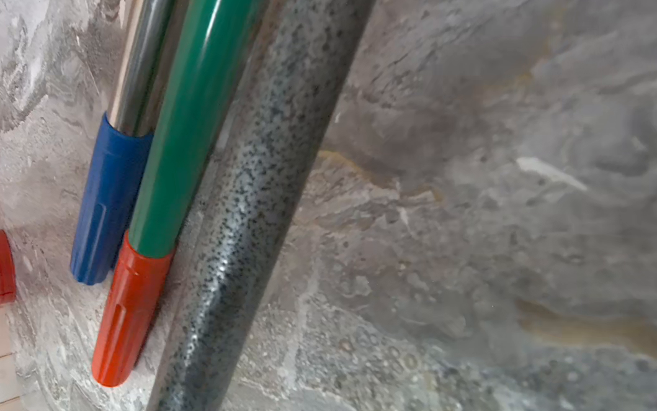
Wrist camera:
Depth estimate for the shaft at (248, 187), please.
Answer: 10.1 cm
30 cm: is the blue grip at (110, 200) farther than that from the camera?
Answer: no
Depth comparison between the spot at pixel (539, 293) and the spot at pixel (339, 290): which is farther?
Answer: the spot at pixel (339, 290)
Find which of the spot at pixel (75, 110) and the spot at pixel (458, 121) lies farther from the camera.
Answer: the spot at pixel (75, 110)
Give me the range from the camera to the spot at pixel (639, 63).
Answer: 10.1 cm
Of the spot at pixel (636, 54) and the spot at pixel (64, 337), which has the smaller depth?
Answer: the spot at pixel (636, 54)
